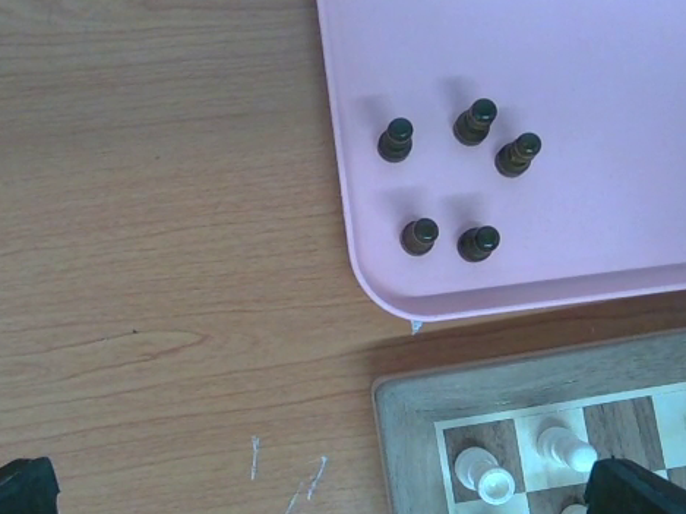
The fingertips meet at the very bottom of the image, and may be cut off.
- alignment offset from the tool axis to the dark pawn at column 514, row 160: 9 centimeters to the right, 2 centimeters up
- in-hand camera vertical offset from the tool axis to the pink tray at column 637, row 50: 6 centimeters up
- end effector lateral offset to the pink tray at column 637, row 50: 15 centimeters to the right
